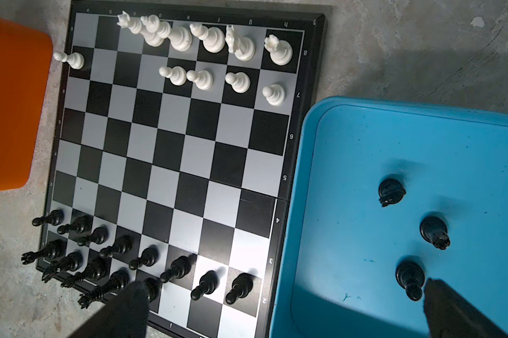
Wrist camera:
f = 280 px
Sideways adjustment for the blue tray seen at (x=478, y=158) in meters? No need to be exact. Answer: Right: 0.14 m.
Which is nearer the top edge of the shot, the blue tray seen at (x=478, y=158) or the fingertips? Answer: The blue tray seen at (x=478, y=158).
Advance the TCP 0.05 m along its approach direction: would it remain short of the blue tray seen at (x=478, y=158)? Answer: Yes.
